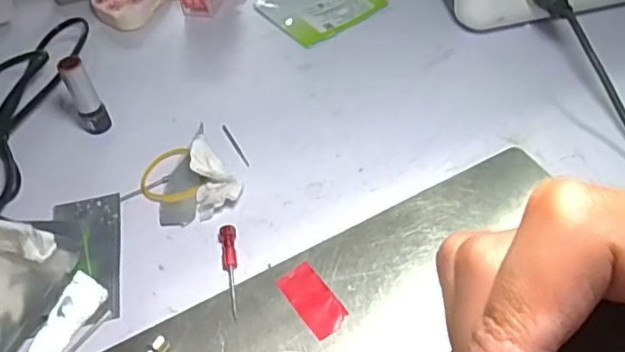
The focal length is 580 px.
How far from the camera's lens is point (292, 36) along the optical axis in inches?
18.65

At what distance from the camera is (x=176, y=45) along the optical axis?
478mm

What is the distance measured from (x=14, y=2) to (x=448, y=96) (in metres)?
0.39

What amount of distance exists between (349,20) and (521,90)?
15.3cm

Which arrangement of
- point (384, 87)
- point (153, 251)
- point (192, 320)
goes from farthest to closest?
point (384, 87) → point (153, 251) → point (192, 320)

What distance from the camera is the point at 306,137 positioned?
401 mm

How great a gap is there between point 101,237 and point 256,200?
9.7 centimetres

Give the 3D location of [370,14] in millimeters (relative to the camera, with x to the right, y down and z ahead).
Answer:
(49, -136, 485)

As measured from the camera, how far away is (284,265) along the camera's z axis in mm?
335

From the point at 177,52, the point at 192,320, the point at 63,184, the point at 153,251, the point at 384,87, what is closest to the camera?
the point at 192,320

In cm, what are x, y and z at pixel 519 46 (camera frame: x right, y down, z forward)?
(16.0, -10.0, 44.7)

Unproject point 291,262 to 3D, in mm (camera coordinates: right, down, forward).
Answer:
(-12, 50, 337)

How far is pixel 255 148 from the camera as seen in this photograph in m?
0.40

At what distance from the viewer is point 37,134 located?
413mm

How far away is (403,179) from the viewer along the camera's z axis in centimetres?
37.0

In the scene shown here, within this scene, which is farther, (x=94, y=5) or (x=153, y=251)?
(x=94, y=5)

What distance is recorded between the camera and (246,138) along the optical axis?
15.88 inches

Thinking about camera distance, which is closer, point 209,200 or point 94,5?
point 209,200

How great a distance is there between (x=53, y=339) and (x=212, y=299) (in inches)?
3.40

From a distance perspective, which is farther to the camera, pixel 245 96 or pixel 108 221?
pixel 245 96

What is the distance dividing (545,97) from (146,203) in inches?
11.13

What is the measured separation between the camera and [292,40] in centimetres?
47.1

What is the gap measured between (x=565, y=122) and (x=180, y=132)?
0.27 metres
